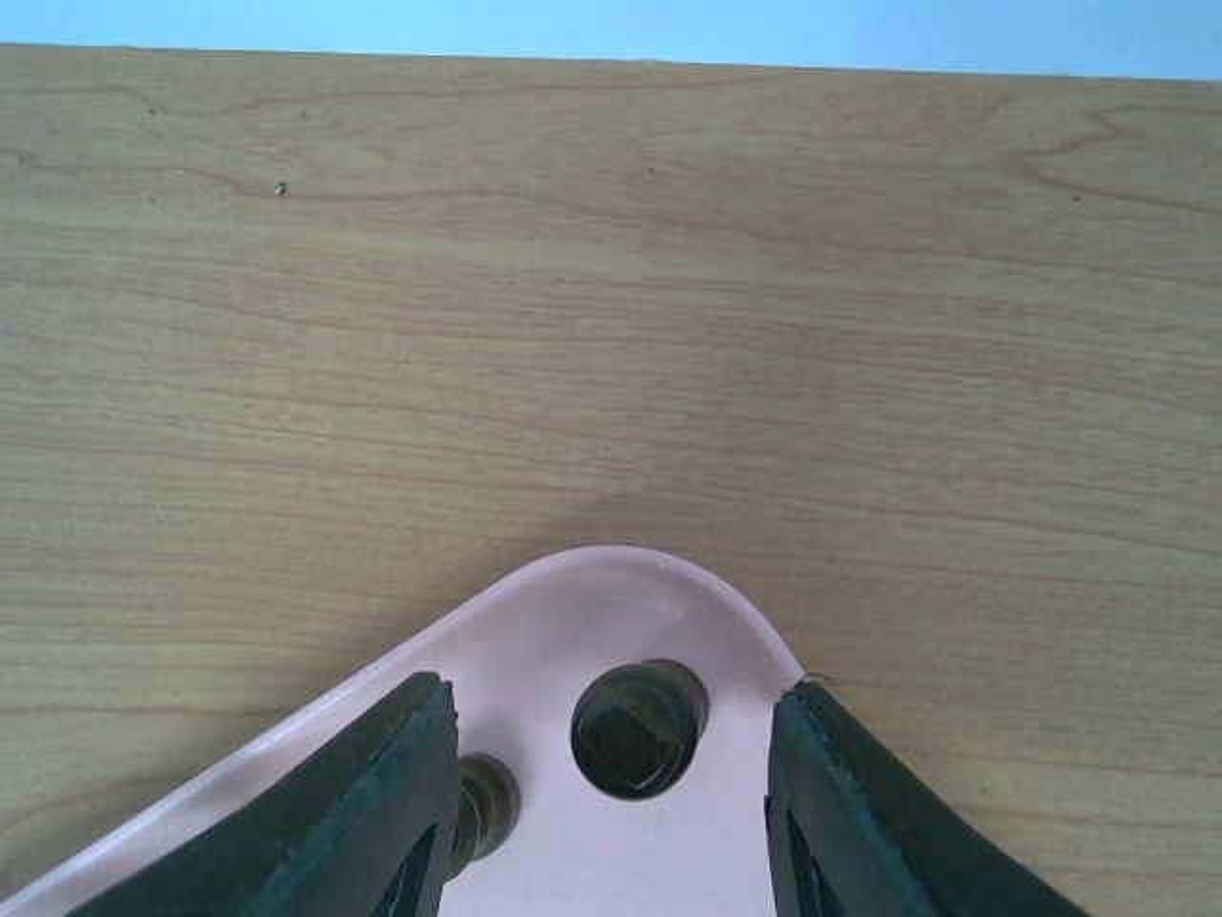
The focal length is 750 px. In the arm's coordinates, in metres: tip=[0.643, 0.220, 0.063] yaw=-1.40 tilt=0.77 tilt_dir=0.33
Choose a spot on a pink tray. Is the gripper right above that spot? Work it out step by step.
Pink tray: at (579, 612)
Spot straight below the gripper: (658, 713)
Gap right in the image ≈ -0.014 m
Gap up in the image ≈ 0.019 m
Image right, in the arm's axes = (cos(yaw), sin(yaw)) = (cos(-1.40), sin(-1.40)) = (0.170, -0.985)
Image up, in the arm's axes = (-sin(yaw), cos(yaw)) = (0.985, 0.170)
Move = gap right × image right + gap up × image up = -0.014 × (0.170, -0.985) + 0.019 × (0.985, 0.170) = (0.016, 0.017) m
Goal = tip + move = (0.643, 0.220) + (0.016, 0.017) = (0.659, 0.237) m
Length of the move = √(0.016² + 0.017²) = 0.023 m
Lined up (within 0.02 m)? 0.023 ≥ 0.02, so no
